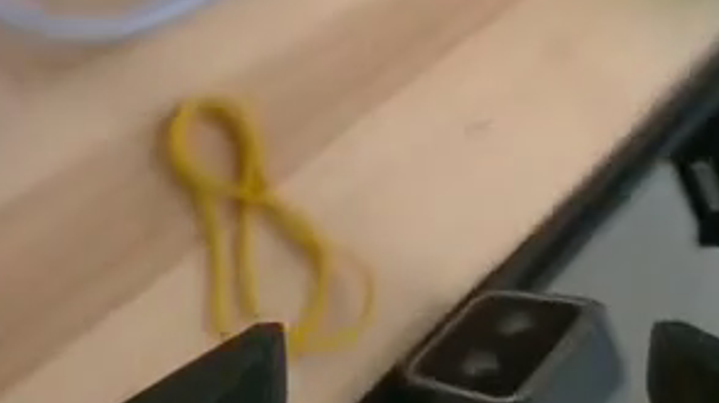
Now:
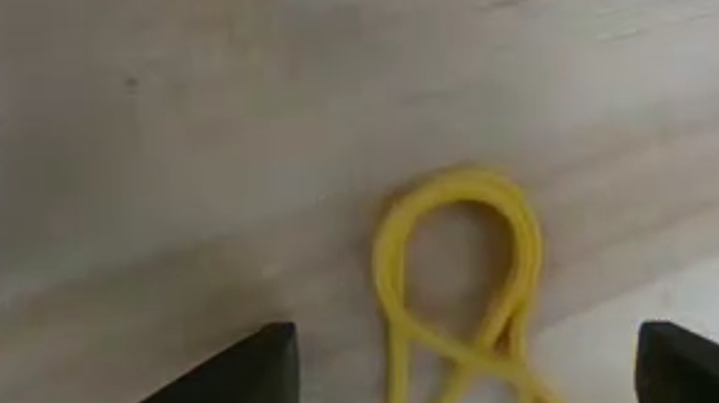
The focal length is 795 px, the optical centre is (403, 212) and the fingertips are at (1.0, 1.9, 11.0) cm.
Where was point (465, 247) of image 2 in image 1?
[216, 137]
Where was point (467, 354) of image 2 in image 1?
[243, 195]
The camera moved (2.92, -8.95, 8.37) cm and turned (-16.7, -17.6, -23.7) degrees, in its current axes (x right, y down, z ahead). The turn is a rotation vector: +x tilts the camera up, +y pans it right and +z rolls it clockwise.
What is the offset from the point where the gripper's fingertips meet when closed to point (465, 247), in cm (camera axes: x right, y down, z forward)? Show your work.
Match in image 1: (216, 137)
Lens distortion: small
Without the rotation = (216, 137) rotated by (16.7, 17.6, 23.7) degrees = (552, -126)
Parallax in y = -126 - 247 = -373 px
Pixels from centre = -126 - 212 = -338 px
Depth = (focal length * move down - pixels from centre * move ahead) / parallax = (795 * (-8.95) - (-338) * 8.37) / (-373) = (-7115.25 - (-2829.06)) / (-373) = -4286.19 / (-373) = 11.5 cm
Right of the camera = (x - centre x) * depth / focal length = (465 - 403) * 11.5 / 795 = 0.9 cm
Down from the camera = (y - centre y) * depth / focal length = (247 - 212) * 11.5 / 795 = 0.5 cm
Offset = (right, down, depth) - fingertips = (0.9, 0.5, 11.5) - (1.0, 1.9, 11.0) = (-0.1, -1.4, 0.5) cm
Between the fingers? maybe
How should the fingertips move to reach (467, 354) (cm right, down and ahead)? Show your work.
Match in image 1: (243, 195)
Lens distortion: small
Without the rotation = (243, 195) rotated by (16.7, 17.6, 23.7) degrees = (553, -54)
Parallax in y = -54 - 354 = -408 px
Pixels from centre = -54 - 212 = -266 px
Depth = (focal length * move down - pixels from centre * move ahead) / parallax = (795 * (-8.95) - (-266) * 8.37) / (-408) = (-7115.25 - (-2226.42)) / (-408) = -4888.83 / (-408) = 12.0 cm
Right of the camera = (x - centre x) * depth / focal length = (467 - 403) * 12.0 / 795 = 1.0 cm
Down from the camera = (y - centre y) * depth / focal length = (354 - 212) * 12.0 / 795 = 2.1 cm
Offset = (right, down, depth) - fingertips = (1.0, 2.1, 12.0) - (1.0, 1.9, 11.0) = (0.0, 0.2, 1.0) cm
Between the fingers? maybe
